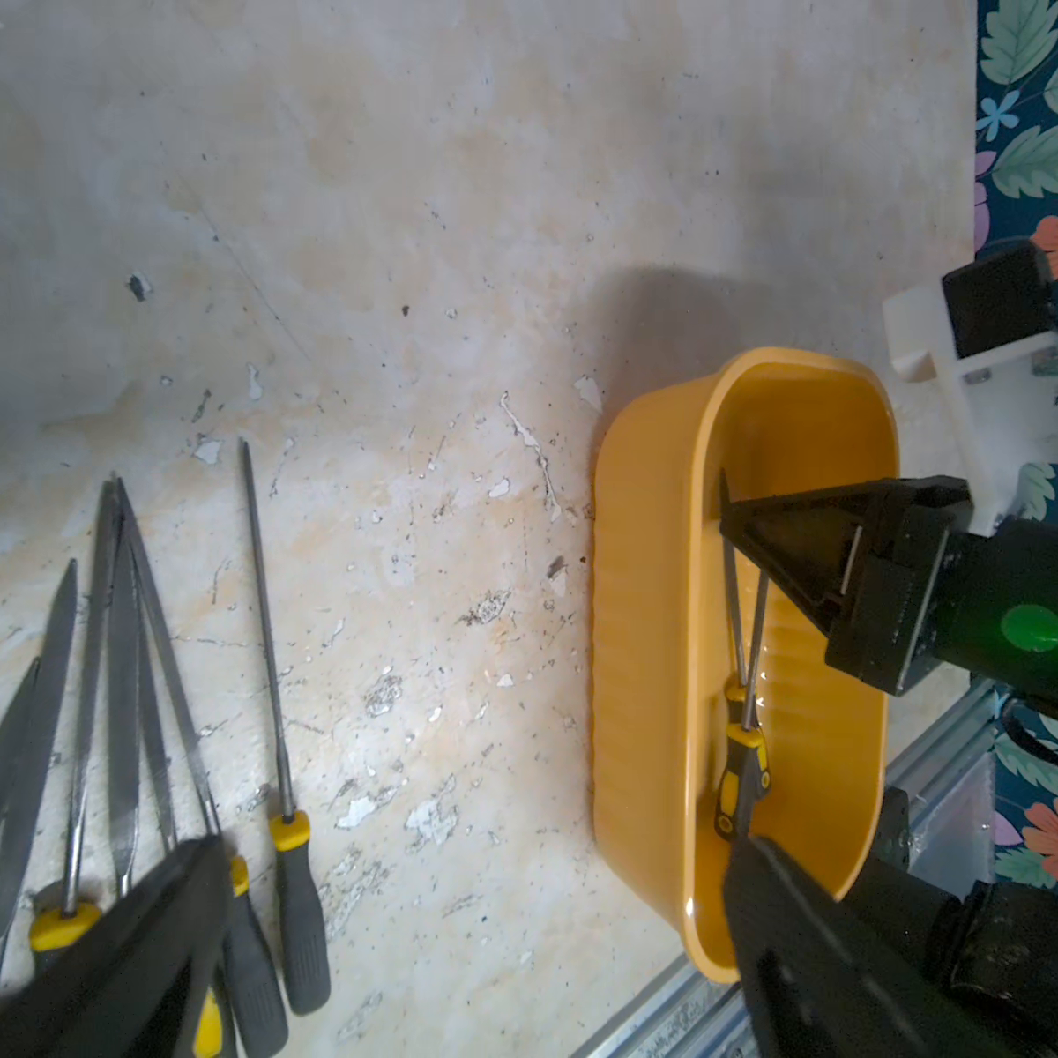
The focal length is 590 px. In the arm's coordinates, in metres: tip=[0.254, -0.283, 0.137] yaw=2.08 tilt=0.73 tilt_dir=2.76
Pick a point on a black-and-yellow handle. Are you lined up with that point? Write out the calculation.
Black-and-yellow handle: pixel (300, 901)
Where the gripper would land, going straight down: (279, 681)
Offset right in the picture: about 0.002 m
Offset up in the picture: about -0.065 m
Picture right, in the arm's axes = (cos(yaw), sin(yaw)) = (cos(2.08), sin(2.08)) = (-0.487, 0.873)
Picture up, in the arm's axes = (-sin(yaw), cos(yaw)) = (-0.873, -0.487)
Move = offset right * picture right + offset up * picture up = 0.002 * (-0.487, 0.873) + (-0.065) * (-0.873, -0.487) = (0.056, 0.033) m
Goal = tip + move = (0.254, -0.283) + (0.056, 0.033) = (0.310, -0.250) m
Length of the move = sqrt(0.056^2 + 0.033^2) = 0.065 m
Lined up (within 0.02 m)? 0.065 >= 0.02, so no
